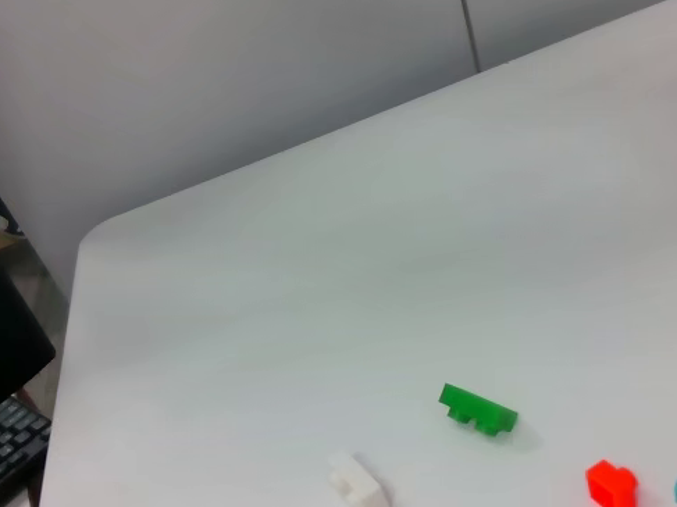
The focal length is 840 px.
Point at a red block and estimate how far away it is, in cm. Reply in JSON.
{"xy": [612, 484], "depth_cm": 31.5}
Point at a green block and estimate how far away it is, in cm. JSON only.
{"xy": [491, 417], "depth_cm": 36.8}
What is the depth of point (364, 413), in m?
0.409
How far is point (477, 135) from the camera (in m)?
0.582
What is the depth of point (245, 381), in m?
0.459
